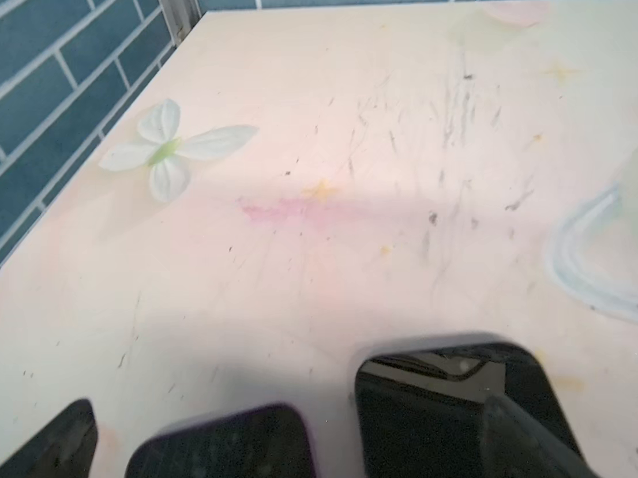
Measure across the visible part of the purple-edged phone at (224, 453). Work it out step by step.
Real size ≈ 7.0 cm
Opposite edges: (134, 453), (311, 453)
Size in pixels = 311 - 134 = 177 px
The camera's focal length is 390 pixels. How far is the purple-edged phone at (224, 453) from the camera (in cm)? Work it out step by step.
Depth = focal length * real size / size in pixels = 390 * 7.0 / 177 = 15.4 cm
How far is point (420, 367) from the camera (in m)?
0.159
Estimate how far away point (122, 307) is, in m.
0.209
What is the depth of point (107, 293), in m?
0.217
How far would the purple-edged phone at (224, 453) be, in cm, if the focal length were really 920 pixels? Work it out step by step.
Depth = focal length * real size / size in pixels = 920 * 7.0 / 177 = 36.4 cm
